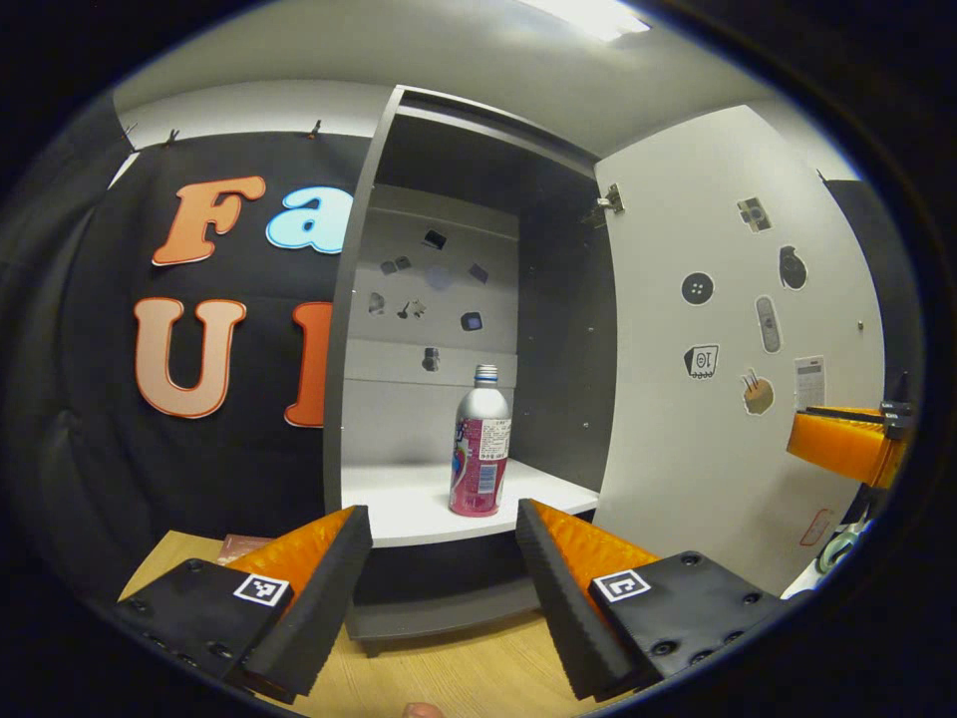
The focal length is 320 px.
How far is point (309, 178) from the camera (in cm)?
68.8
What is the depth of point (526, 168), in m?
0.428
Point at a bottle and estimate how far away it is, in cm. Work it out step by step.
Pixel: (482, 422)
Opposite edges: (455, 438), (508, 442)
Apparent size = √((508 − 455)² + (442 − 438)²) = 53 px
Physical size ≈ 6.1 cm
Distance = focal length × physical size ÷ apparent size = 320 × 6.1 ÷ 53 = 36.8 cm
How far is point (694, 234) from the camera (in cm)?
25.3
